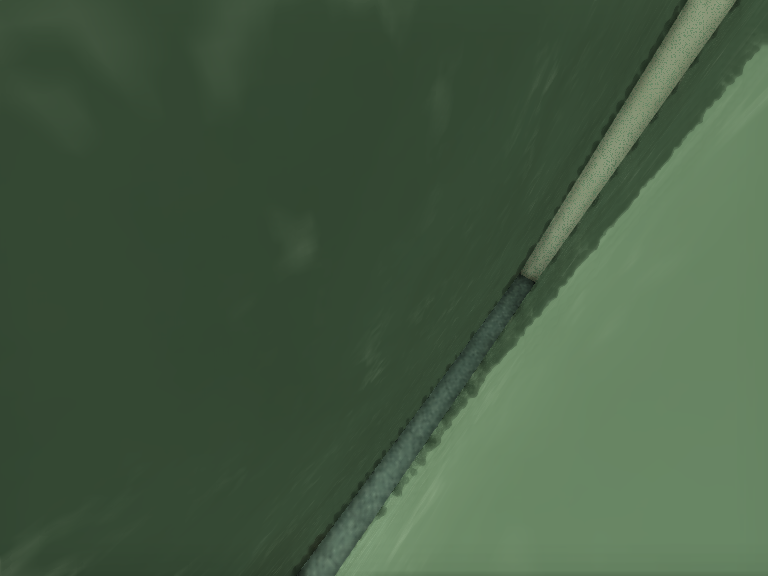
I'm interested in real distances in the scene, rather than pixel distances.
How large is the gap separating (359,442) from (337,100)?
2.027 ft

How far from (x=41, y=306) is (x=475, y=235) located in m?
0.41

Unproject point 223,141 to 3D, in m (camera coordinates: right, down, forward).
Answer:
(-0.047, -0.043, 0.090)

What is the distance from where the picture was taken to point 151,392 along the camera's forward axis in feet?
0.40

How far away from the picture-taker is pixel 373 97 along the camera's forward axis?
12.8 centimetres

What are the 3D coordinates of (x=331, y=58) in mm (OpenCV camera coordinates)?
(-18, -78, 103)

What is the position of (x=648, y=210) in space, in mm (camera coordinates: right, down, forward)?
(108, -32, 124)

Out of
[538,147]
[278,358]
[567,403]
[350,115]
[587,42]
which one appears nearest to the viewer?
[567,403]

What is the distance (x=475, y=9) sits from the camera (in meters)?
0.15

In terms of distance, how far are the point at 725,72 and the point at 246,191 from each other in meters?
0.27

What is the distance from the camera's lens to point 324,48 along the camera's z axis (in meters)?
0.10

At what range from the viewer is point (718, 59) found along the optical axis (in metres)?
0.26

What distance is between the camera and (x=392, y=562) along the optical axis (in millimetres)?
150

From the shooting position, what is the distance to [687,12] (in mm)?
947

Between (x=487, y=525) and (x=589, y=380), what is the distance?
0.128ft

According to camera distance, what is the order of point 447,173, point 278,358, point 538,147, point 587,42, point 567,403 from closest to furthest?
1. point 567,403
2. point 278,358
3. point 447,173
4. point 587,42
5. point 538,147

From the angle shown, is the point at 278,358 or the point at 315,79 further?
the point at 278,358

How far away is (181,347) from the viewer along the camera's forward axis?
12.0 cm

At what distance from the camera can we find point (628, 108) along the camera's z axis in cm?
117.4

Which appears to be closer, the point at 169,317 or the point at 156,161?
the point at 156,161

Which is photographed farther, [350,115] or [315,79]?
[350,115]

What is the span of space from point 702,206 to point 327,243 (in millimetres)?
136
